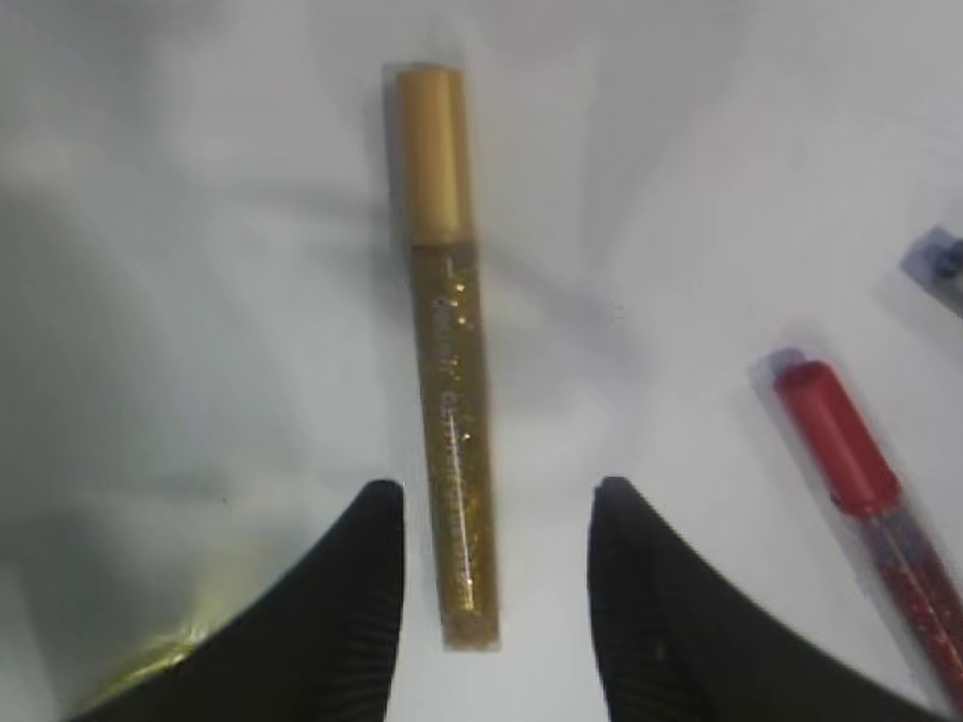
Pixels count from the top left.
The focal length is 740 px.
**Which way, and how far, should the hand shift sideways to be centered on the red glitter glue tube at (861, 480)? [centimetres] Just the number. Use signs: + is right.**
7.7

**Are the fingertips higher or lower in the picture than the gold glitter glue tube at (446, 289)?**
lower

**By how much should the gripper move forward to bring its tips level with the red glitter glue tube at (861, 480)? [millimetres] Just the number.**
35

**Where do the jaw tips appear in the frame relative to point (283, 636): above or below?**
above

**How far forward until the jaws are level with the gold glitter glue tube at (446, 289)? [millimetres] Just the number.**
41

